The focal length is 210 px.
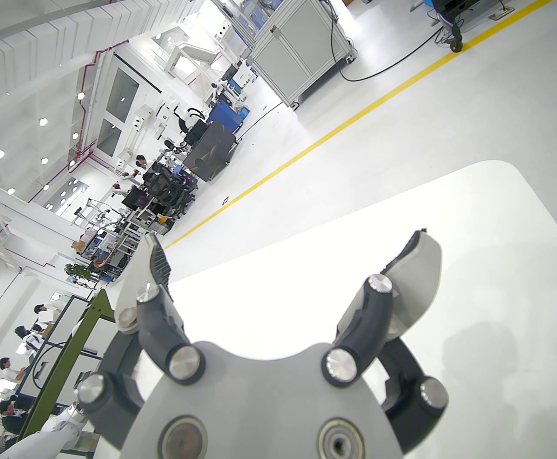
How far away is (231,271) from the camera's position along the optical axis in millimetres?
491

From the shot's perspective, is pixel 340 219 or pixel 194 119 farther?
pixel 194 119

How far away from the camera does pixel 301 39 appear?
6.239 feet

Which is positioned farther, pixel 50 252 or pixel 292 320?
pixel 50 252

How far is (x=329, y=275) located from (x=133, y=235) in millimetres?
4480

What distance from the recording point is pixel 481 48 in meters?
1.04

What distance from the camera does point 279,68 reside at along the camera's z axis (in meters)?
2.10

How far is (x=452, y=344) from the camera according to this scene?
0.16 m

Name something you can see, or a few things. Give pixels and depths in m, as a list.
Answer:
- counter (478, 209): 0.195 m

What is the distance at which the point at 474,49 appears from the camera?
1080mm

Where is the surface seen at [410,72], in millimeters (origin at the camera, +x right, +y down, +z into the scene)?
(1002, -1070, 1426)

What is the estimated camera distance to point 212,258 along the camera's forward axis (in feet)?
6.77

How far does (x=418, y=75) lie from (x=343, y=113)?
2.026 ft

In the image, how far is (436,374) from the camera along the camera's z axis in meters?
0.16

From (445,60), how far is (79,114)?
7.17 metres

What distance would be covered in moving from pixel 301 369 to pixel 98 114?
7424 mm

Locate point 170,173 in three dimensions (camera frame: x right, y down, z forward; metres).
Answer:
(-1.489, -0.643, 2.932)

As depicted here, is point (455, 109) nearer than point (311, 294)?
No
